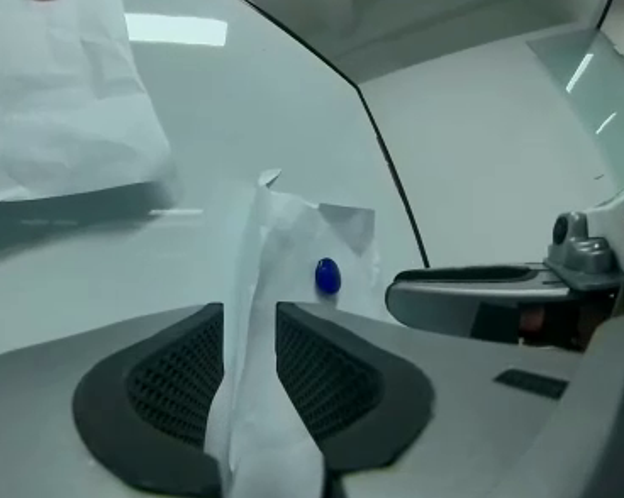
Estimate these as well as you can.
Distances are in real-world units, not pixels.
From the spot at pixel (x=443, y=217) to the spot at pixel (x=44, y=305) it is 1.471 m.
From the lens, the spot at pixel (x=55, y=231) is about 0.077 m away.
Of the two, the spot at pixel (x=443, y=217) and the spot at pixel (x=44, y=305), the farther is the spot at pixel (x=443, y=217).
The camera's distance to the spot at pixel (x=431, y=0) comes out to 1.430 m.
